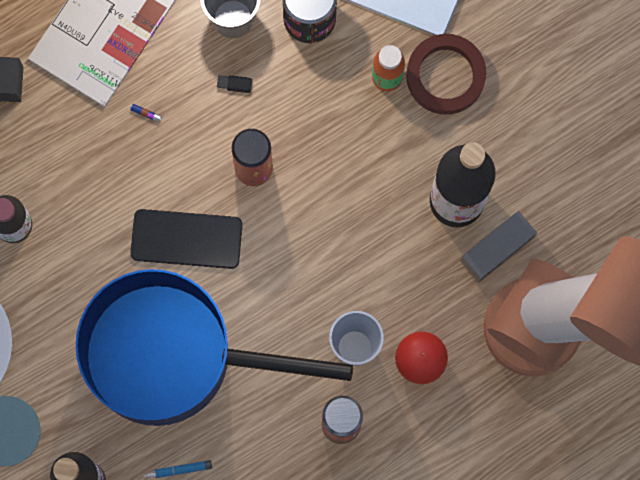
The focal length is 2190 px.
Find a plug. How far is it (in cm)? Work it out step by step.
Pixel: (235, 83)
Edges: (217, 81), (251, 85)
Size in pixels = √((251 − 217)² + (85 − 81)²) = 34 px
True size ≈ 4.7 cm
Distance = focal length × true size ÷ size in pixels = 2190 × 4.7 ÷ 34 = 302.7 cm
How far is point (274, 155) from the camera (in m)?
3.04
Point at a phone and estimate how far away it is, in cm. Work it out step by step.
Pixel: (186, 238)
Edges: (132, 234), (240, 243)
Size in pixels = √((240 − 132)² + (243 − 234)²) = 108 px
True size ≈ 14.8 cm
Distance = focal length × true size ÷ size in pixels = 2190 × 14.8 ÷ 108 = 300.1 cm
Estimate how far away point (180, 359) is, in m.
2.99
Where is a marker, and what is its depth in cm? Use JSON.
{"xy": [180, 469], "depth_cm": 295.1}
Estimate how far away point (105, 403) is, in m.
2.86
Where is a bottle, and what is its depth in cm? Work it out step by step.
Pixel: (388, 68)
Edges: (373, 66), (403, 70)
Size in pixels = √((403 − 373)² + (70 − 66)²) = 30 px
True size ≈ 4.2 cm
Distance = focal length × true size ÷ size in pixels = 2190 × 4.2 ÷ 30 = 306.6 cm
